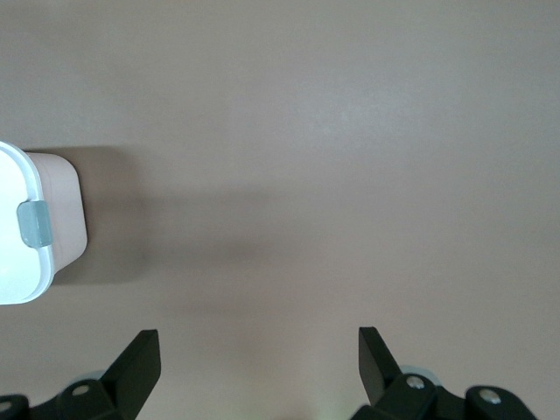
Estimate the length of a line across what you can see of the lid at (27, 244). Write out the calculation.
Real size ≈ 21.3 cm
Opposite edges: (27, 156), (27, 301)
Size in the image = 301 − 156 = 145 px
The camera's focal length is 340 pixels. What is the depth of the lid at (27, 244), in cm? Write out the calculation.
Distance = focal length × real size ÷ size in the image = 340 × 21.3 ÷ 145 = 49.9 cm
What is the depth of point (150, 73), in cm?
57.4
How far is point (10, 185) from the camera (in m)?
0.46
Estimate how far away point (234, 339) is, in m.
0.65
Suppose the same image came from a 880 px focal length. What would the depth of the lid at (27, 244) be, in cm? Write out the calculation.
Distance = focal length × real size ÷ size in the image = 880 × 21.3 ÷ 145 = 129.3 cm
